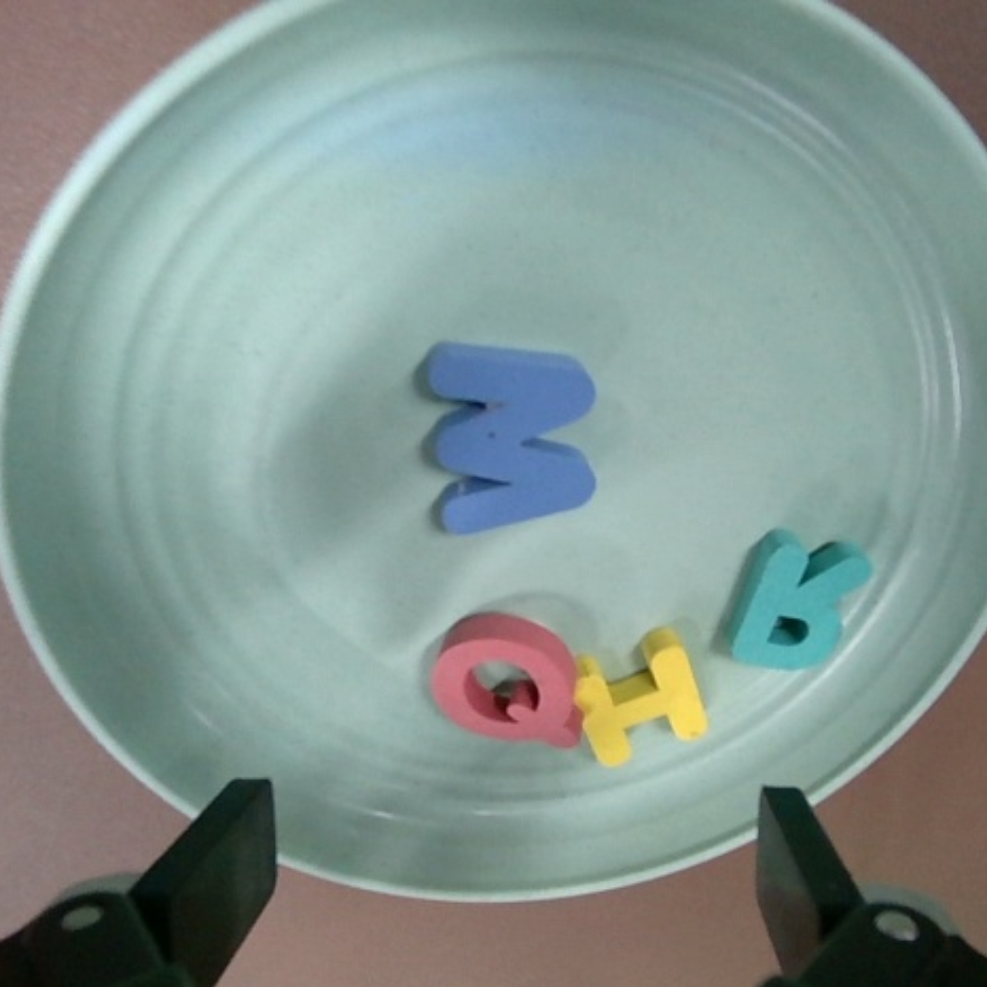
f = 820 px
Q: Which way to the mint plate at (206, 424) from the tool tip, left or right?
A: left
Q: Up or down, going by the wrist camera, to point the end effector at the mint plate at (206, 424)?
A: up
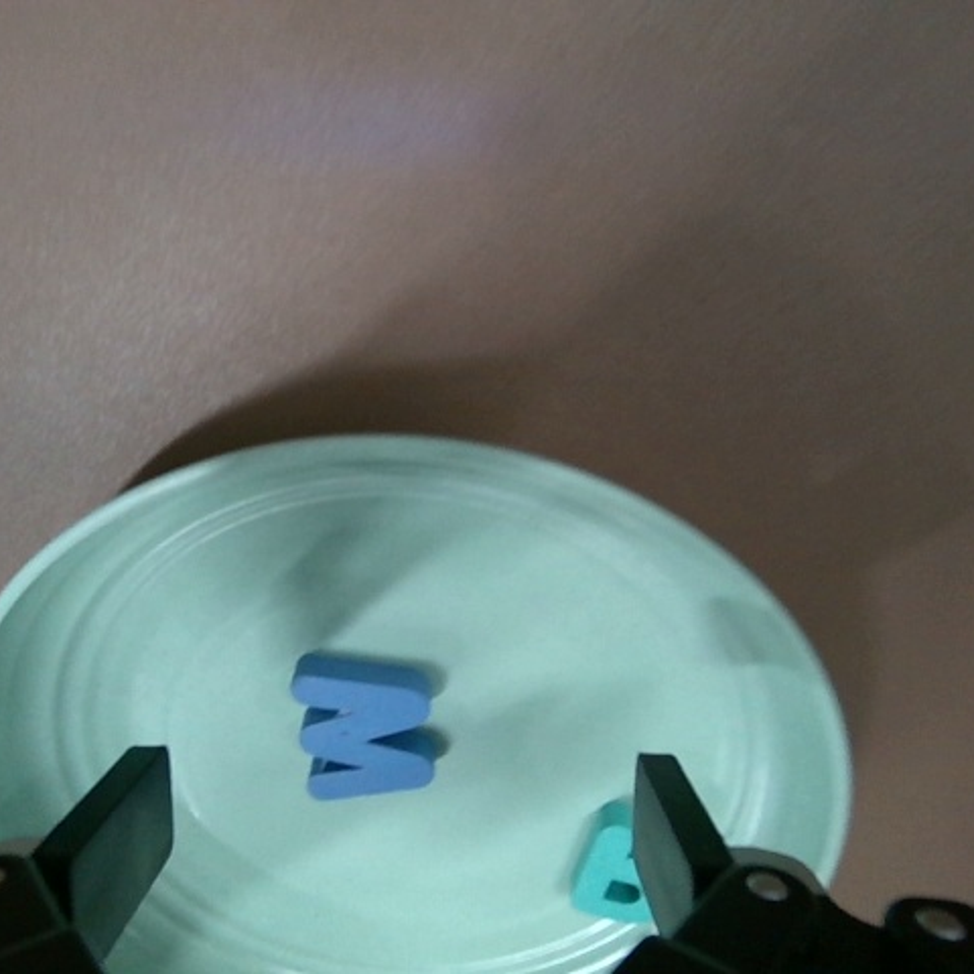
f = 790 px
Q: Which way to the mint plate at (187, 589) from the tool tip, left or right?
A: left
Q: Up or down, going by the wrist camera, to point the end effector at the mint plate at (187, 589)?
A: up
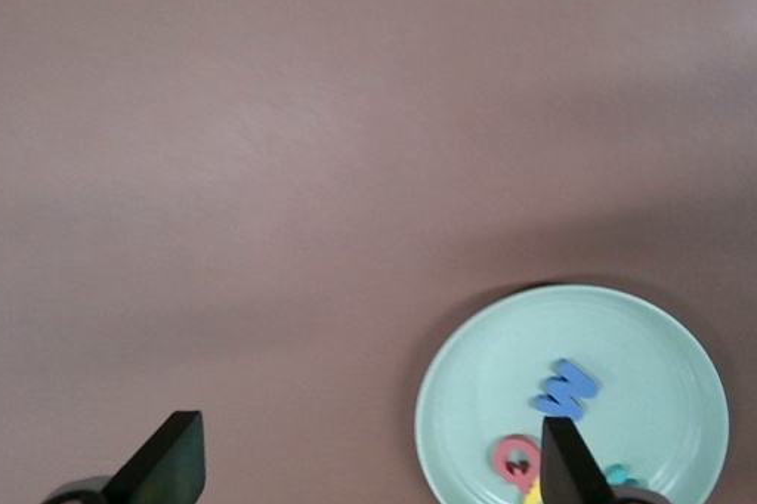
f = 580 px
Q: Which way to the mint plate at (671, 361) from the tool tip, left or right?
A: right
